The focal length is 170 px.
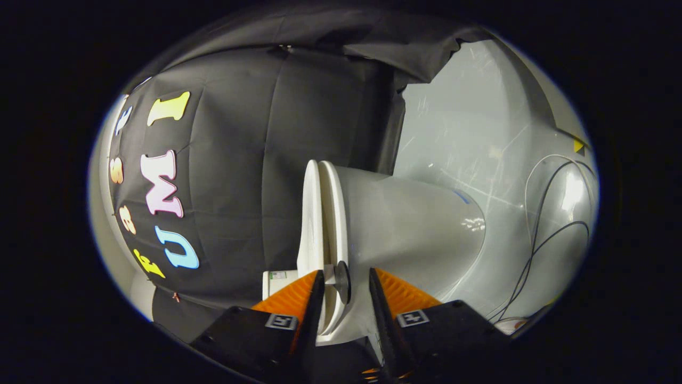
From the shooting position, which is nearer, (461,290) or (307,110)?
(461,290)

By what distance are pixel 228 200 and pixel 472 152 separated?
2.942 feet

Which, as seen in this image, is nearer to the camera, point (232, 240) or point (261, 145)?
point (261, 145)

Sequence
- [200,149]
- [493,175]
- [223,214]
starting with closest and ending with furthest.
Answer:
[493,175] → [200,149] → [223,214]

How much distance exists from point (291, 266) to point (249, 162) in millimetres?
623

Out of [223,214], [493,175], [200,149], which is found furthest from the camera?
[223,214]

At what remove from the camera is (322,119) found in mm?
634

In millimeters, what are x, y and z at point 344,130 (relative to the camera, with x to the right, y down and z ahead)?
(-4, -324, 675)

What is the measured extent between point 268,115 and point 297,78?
0.222 m

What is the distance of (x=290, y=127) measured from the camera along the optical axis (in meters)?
0.609

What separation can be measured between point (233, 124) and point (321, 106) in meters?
0.369

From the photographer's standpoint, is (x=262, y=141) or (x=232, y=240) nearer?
(x=262, y=141)

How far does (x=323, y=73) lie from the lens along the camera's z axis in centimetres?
55.1

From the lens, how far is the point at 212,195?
60.0cm

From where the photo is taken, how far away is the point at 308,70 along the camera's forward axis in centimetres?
52.6

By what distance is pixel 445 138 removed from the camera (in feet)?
1.495

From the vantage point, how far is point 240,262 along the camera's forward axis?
0.734m

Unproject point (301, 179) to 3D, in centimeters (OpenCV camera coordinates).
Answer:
(-18.1, -9.2, 69.6)

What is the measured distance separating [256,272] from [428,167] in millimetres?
989

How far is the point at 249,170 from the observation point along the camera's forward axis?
2.031 feet

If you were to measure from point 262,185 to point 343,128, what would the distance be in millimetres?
427

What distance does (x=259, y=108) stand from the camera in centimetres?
54.1

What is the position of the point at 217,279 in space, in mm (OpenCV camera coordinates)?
(-762, 547, 723)
